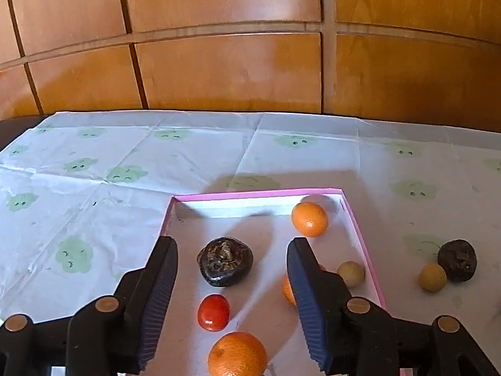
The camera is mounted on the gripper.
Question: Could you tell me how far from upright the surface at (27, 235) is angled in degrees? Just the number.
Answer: 90

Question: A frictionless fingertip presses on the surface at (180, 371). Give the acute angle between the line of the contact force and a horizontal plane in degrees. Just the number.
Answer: 88

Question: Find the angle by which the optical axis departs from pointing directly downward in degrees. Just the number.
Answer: 52

